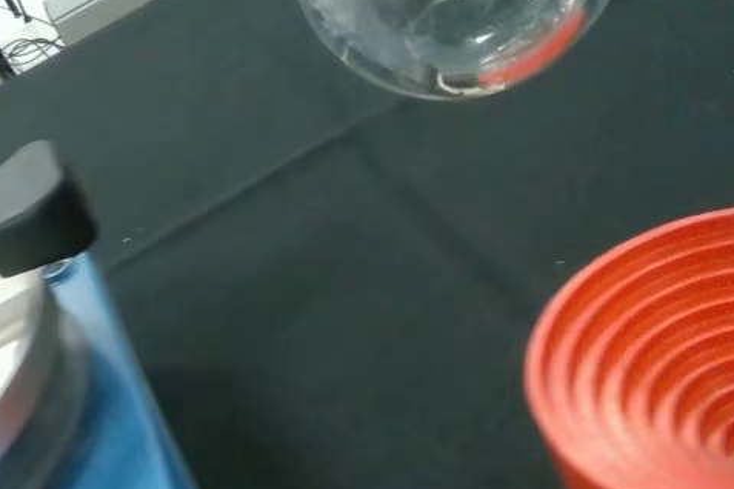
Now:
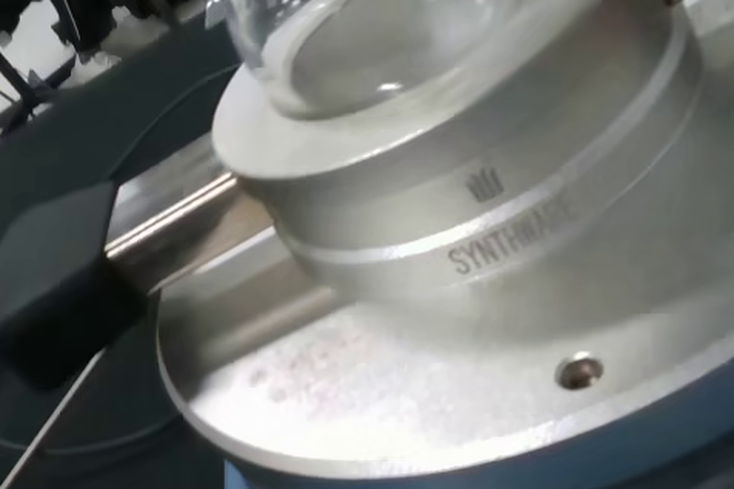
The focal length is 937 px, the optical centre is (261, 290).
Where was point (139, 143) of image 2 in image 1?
out of view
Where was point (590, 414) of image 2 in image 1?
out of view
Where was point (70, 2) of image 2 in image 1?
out of view
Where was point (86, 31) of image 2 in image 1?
out of view
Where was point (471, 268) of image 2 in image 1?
out of view
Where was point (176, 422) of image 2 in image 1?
out of view
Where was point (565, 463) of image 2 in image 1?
out of view
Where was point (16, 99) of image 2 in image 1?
out of view
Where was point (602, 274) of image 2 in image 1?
out of view
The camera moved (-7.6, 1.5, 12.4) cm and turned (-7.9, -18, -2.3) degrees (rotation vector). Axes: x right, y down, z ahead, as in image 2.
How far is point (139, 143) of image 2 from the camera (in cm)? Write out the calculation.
In image 1: out of view, so can't triangulate
Depth ≈ 54.7 cm
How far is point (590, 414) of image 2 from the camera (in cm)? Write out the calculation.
In image 1: out of view, so can't triangulate
Depth ≈ 11.5 cm
